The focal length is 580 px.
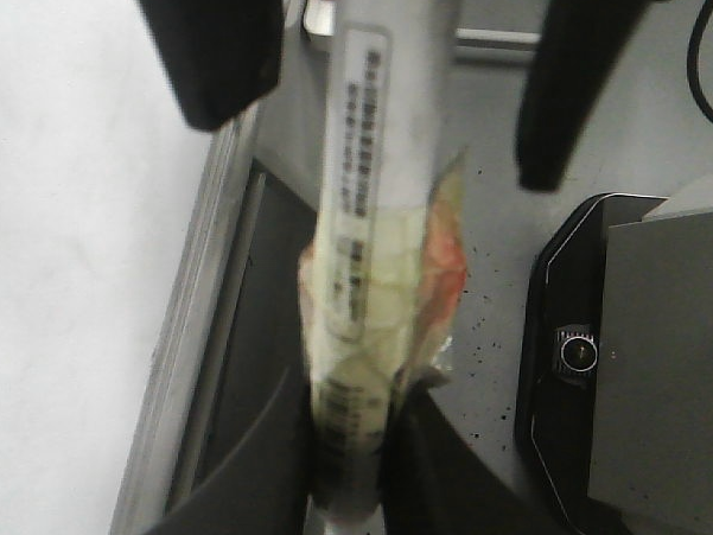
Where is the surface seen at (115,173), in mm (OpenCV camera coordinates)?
(-96, -37, 233)

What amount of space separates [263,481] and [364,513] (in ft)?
0.122

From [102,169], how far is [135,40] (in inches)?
2.13

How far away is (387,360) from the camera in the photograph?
87 mm

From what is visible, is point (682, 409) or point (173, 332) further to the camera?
point (682, 409)

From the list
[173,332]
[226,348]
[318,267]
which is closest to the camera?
[318,267]

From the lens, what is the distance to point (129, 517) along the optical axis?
9.59 inches

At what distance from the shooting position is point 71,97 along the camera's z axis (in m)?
0.220

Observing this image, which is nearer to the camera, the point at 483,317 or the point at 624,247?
the point at 624,247

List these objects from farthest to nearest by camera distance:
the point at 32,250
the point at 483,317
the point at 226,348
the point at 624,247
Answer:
the point at 483,317, the point at 624,247, the point at 226,348, the point at 32,250

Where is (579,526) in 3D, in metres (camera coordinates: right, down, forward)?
(0.309, 0.358, 0.835)

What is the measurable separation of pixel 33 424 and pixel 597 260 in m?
0.852

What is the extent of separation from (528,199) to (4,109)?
1.011 metres

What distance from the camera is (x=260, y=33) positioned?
8.1 centimetres

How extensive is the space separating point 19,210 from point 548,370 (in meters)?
0.835

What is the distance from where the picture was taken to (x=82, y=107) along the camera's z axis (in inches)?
8.76

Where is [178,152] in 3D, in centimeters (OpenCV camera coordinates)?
(-7.6, -4.9, 25.0)

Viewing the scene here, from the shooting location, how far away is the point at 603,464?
2.519ft

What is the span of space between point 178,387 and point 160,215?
0.073 metres

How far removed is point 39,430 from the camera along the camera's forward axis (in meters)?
0.221

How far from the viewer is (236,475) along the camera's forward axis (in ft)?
0.252

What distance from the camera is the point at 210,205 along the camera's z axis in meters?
0.256
